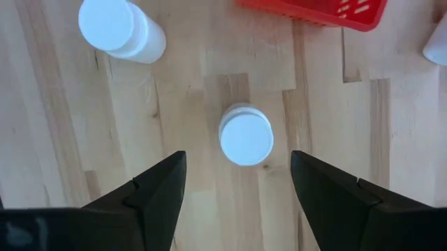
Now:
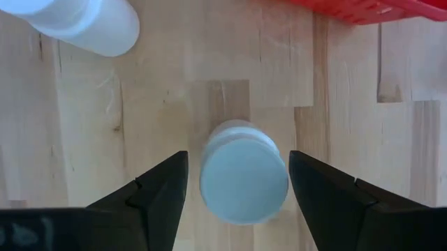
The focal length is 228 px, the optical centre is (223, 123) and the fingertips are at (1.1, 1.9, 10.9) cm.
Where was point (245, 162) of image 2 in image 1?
[248, 128]
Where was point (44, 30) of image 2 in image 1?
[115, 55]
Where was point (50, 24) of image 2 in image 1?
[121, 52]
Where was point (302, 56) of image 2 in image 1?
[286, 52]
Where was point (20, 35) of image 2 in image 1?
[82, 53]
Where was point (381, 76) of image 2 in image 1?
[345, 63]
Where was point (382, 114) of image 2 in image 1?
[347, 91]
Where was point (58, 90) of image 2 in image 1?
[111, 90]
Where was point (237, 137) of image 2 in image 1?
[241, 113]
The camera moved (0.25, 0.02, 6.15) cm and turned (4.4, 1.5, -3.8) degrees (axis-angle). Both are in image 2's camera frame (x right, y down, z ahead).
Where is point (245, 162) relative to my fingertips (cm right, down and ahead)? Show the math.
Same point in image 1: (248, 128)
Lens distortion: small
With the camera's turn undone = (248, 128) rotated by (-4.4, -1.5, 3.8) degrees = (241, 147)
Shift in y = 147 - 162 = -15 px
Pixels from centre = 147 - 123 = 24 px
Depth = (focal length * move down - pixels from centre * move ahead) / shift = (228 * 0.02 - 24 * 6.15) / (-15) = (4.56 - 147.6) / (-15) = -143.04 / (-15) = 9.5 cm
Right of the camera = (x - centre x) * depth / focal length = (245 - 223) * 9.5 / 228 = 0.9 cm
Down from the camera = (y - centre y) * depth / focal length = (162 - 123) * 9.5 / 228 = 1.6 cm
Offset = (right, down, depth) - fingertips = (0.9, 1.6, 9.5) - (1.1, 1.9, 10.9) = (-0.2, -0.3, -1.4) cm
Between the fingers? yes
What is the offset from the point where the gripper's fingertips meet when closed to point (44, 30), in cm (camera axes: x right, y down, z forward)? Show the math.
Same point in image 1: (115, 55)
Lens distortion: small
With the camera's turn undone = (115, 55) rotated by (-4.4, -1.5, 3.8) degrees = (114, 66)
Shift in x = 114 - 44 = 70 px
Pixels from centre = 114 - 223 = -109 px
Depth = (focal length * move right - pixels from centre * move ahead) / shift = (228 * 0.25 - (-109) * 6.15) / 70 = (57 - (-670.35)) / 70 = 727.35 / 70 = 10.4 cm
Right of the camera = (x - centre x) * depth / focal length = (44 - 223) * 10.4 / 228 = -8.2 cm
Down from the camera = (y - centre y) * depth / focal length = (30 - 123) * 10.4 / 228 = -4.2 cm
Offset = (right, down, depth) - fingertips = (-8.2, -4.2, 10.4) - (1.1, 1.9, 10.9) = (-9.3, -6.1, -0.5) cm
Between the fingers? no
